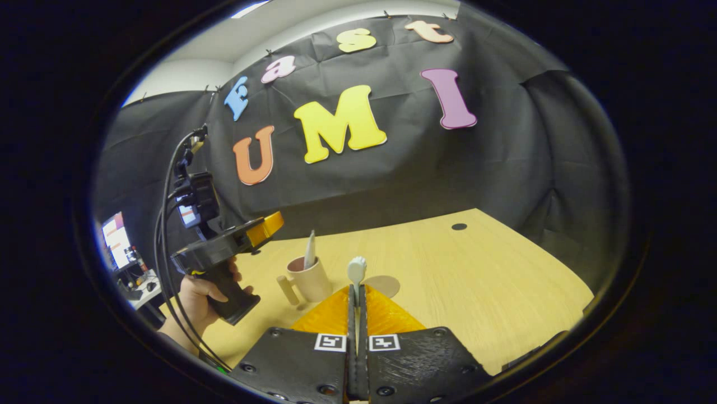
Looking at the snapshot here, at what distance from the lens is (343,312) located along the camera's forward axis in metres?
0.10

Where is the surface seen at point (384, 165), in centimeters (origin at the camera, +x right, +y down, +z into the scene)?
(8.8, -16.6, 62.8)

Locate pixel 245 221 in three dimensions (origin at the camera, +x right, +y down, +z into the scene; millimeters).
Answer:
(-634, 93, 848)

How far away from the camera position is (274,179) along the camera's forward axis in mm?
750

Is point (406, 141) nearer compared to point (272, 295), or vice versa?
point (272, 295)

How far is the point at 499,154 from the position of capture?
1.686ft

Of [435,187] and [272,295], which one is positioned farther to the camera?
[435,187]

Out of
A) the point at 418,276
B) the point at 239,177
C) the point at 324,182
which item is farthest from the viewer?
the point at 239,177

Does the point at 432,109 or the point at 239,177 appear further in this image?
the point at 239,177

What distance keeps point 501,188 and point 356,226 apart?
63.3 cm

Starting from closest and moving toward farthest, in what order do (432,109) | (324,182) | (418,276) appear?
(418,276) → (432,109) → (324,182)

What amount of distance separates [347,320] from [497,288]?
32.5 centimetres

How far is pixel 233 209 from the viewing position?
84.7cm

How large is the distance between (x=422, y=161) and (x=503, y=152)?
0.36 metres

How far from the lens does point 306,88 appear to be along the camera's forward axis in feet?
2.06

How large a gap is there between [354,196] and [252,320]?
583 mm

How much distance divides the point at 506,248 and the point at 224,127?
1.48 metres

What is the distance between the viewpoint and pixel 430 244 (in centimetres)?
49.4

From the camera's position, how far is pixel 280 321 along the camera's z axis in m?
0.28

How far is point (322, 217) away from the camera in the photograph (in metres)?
0.74

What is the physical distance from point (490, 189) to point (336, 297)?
2.340 ft

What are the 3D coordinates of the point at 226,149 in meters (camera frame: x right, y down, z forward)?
(-0.790, -0.381, 0.786)

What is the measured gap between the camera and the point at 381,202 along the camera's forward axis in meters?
0.68
